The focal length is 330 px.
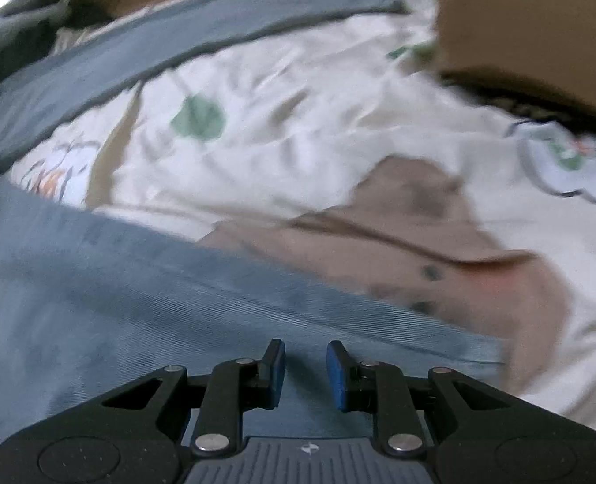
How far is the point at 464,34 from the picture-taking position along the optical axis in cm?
19.9

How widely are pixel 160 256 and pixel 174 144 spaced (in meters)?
0.127

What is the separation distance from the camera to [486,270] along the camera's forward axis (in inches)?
6.15

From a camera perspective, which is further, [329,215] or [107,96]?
[107,96]

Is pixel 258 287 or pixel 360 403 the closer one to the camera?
pixel 360 403

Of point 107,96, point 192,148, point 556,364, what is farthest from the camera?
point 107,96

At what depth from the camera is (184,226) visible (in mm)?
199

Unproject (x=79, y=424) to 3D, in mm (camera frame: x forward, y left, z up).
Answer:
(51, 49, -38)

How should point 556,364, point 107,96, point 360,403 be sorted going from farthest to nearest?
point 107,96 > point 556,364 > point 360,403

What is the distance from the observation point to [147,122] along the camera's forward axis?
0.853 ft

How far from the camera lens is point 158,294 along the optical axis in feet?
0.463

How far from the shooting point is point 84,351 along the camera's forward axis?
0.140 metres

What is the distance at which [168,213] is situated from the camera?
207mm

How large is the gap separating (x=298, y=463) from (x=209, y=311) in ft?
0.323

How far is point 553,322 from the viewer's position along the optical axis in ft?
0.436

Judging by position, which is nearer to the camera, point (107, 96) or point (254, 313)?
point (254, 313)

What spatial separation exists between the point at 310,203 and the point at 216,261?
2.66 inches

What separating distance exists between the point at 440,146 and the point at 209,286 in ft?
0.537

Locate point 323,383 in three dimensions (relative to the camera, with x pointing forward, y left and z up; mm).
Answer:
(128, -10, -59)

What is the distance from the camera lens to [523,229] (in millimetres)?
161

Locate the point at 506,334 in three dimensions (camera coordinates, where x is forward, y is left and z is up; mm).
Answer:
(139, -108, -46)

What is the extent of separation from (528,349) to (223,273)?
159 millimetres

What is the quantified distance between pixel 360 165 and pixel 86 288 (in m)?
0.172
